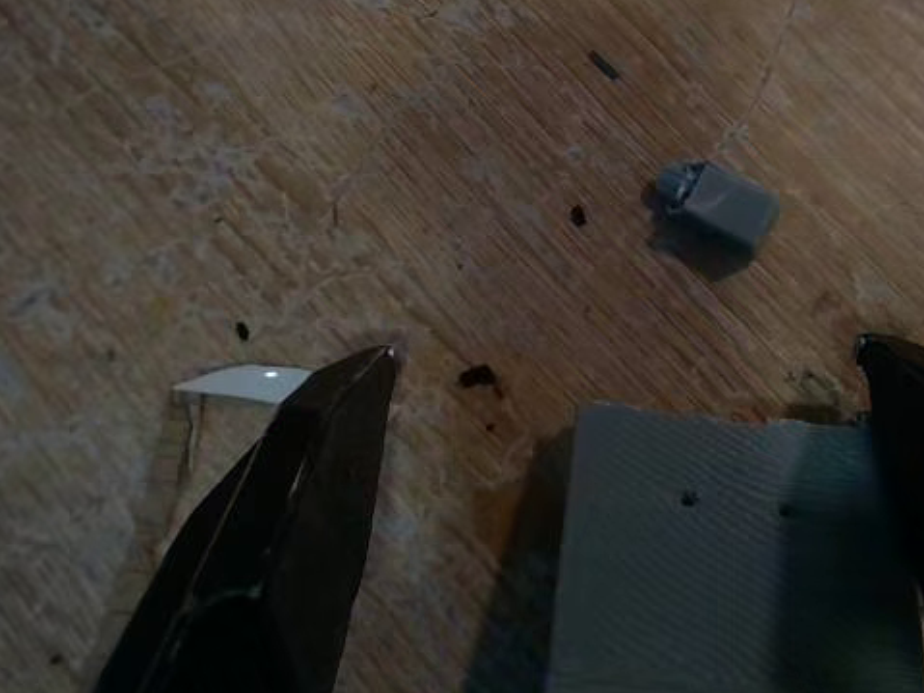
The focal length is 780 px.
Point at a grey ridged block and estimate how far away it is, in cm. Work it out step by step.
Pixel: (737, 593)
Endpoints: (562, 567), (905, 567)
Size in the image = 905 - 562 = 343 px
Real size: about 4.1 cm
Depth = focal length * real size / size in the image = 780 * 4.1 / 343 = 9.3 cm
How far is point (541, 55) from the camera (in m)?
0.134
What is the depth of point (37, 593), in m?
0.105
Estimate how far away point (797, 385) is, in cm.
12.0
